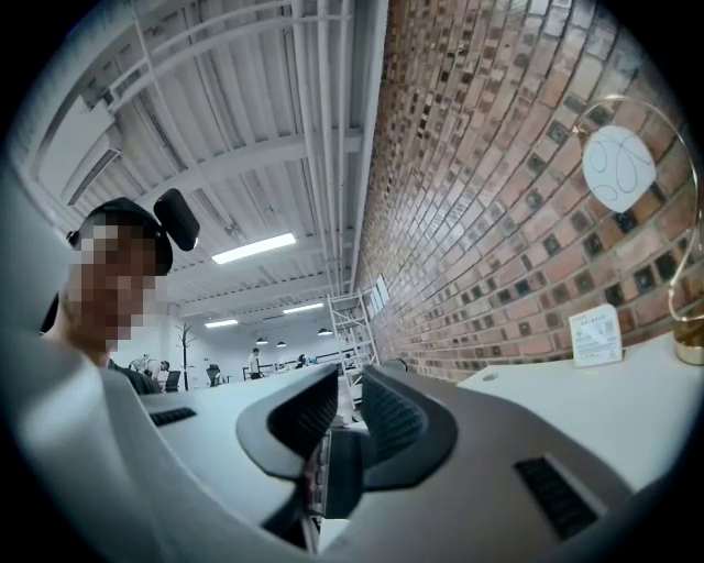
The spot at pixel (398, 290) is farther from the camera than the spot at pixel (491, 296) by 0.86 m.
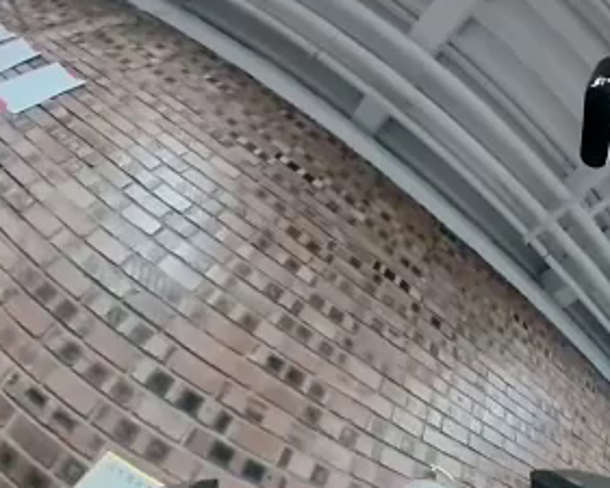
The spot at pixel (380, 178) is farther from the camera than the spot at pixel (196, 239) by 0.67 m.
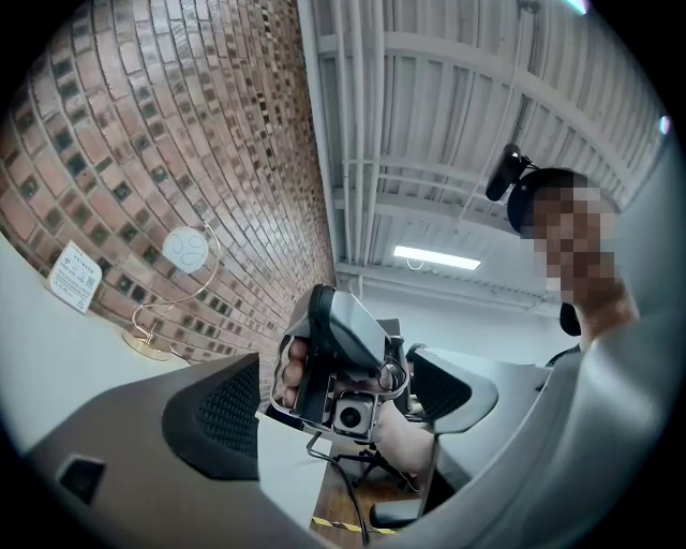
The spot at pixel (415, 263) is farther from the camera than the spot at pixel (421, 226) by 0.64 m.
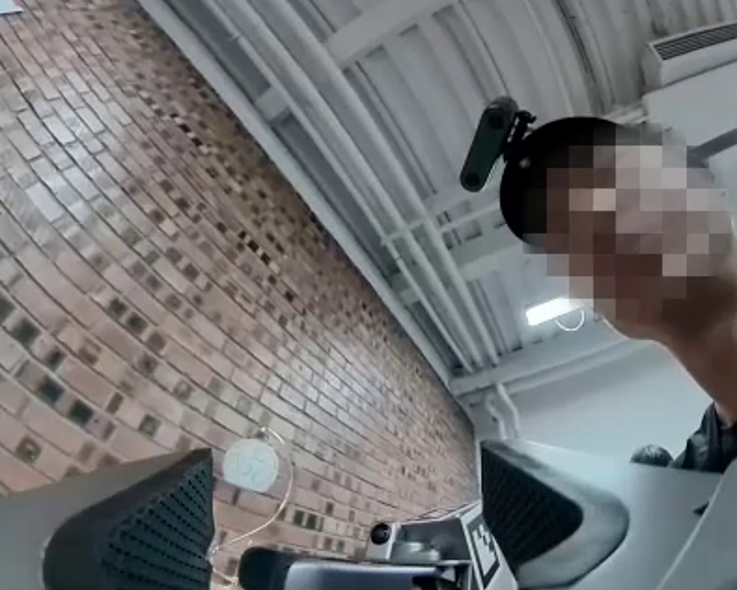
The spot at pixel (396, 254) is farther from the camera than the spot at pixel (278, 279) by 0.76 m.
